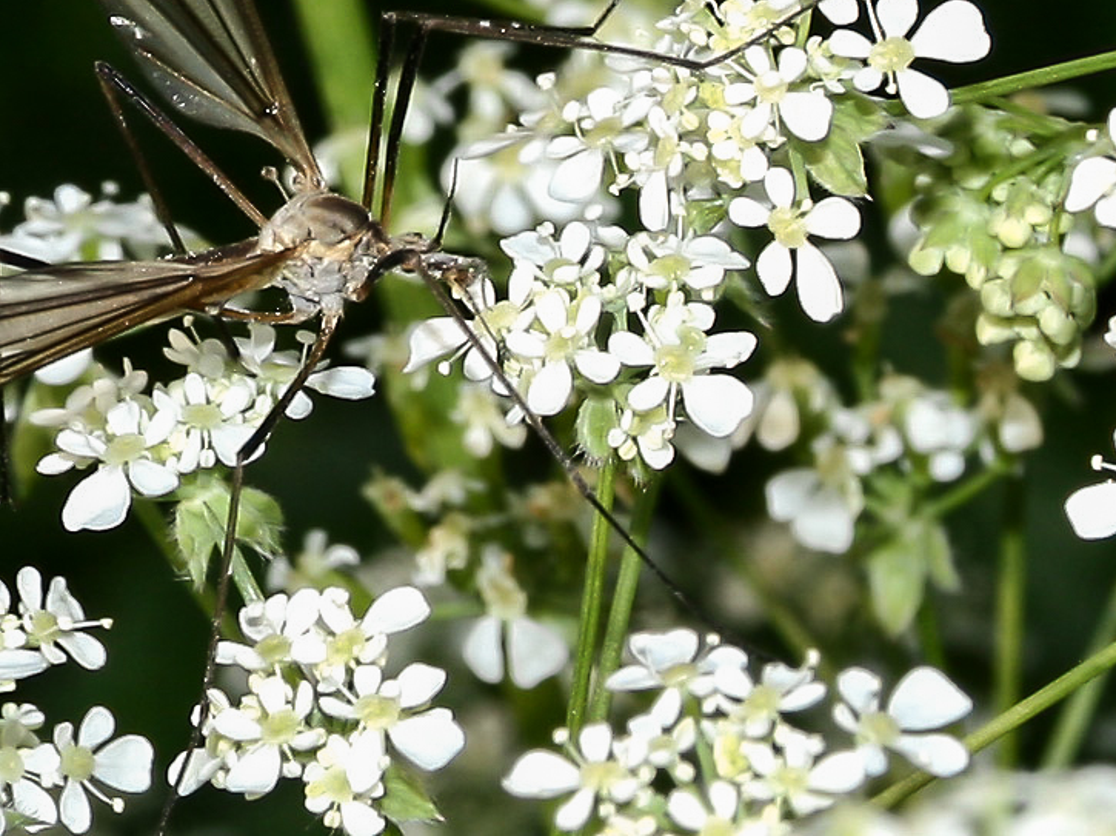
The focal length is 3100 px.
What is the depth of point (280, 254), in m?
0.105
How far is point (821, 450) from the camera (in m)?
0.112
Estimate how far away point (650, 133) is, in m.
0.098
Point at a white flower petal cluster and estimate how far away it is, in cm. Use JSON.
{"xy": [173, 421], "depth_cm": 10.1}
